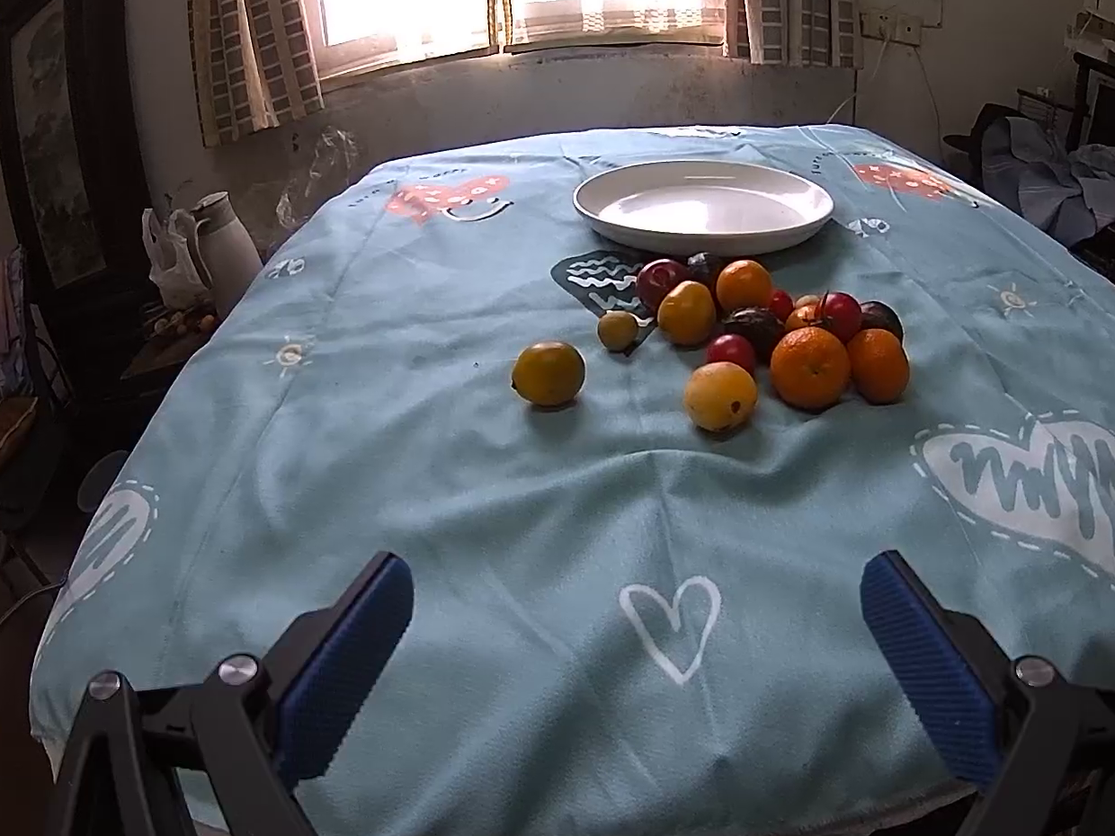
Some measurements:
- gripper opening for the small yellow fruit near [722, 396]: 4cm
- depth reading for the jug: 83cm
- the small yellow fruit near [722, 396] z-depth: 28cm
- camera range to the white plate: 55cm
